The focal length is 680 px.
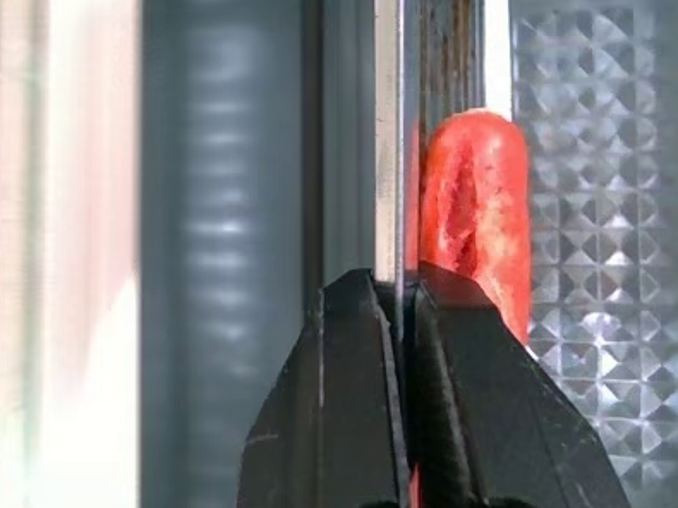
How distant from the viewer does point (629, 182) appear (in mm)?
307

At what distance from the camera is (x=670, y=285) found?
11.80 inches

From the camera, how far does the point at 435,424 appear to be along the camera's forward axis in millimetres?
71

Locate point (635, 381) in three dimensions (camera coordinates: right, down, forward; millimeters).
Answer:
(132, 57, 306)

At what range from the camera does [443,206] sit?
9.6cm

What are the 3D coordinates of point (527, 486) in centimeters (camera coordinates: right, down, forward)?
(1.6, 2.0, 5.9)

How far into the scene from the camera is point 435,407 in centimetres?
7.1

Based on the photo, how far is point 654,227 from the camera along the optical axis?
305mm

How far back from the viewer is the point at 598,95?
30.5cm

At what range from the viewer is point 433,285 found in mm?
87

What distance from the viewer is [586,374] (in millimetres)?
315

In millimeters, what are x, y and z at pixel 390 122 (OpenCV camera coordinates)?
(7, -18, 94)
